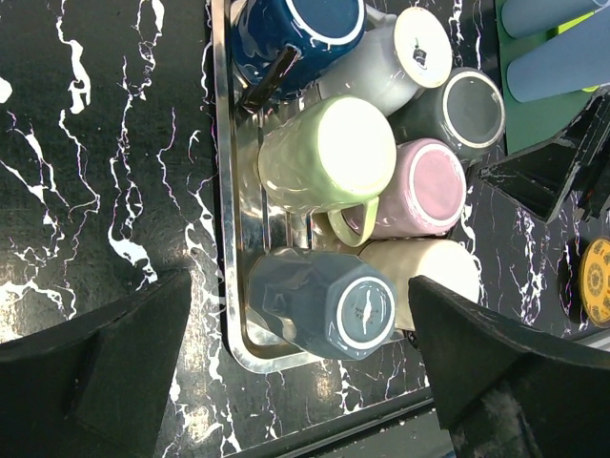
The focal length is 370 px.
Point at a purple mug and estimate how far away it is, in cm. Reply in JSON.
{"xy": [422, 200], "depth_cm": 30.8}
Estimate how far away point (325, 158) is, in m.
0.257
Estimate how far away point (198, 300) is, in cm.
29.8
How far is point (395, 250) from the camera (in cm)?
33.5
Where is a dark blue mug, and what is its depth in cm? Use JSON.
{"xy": [322, 29], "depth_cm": 26.4}
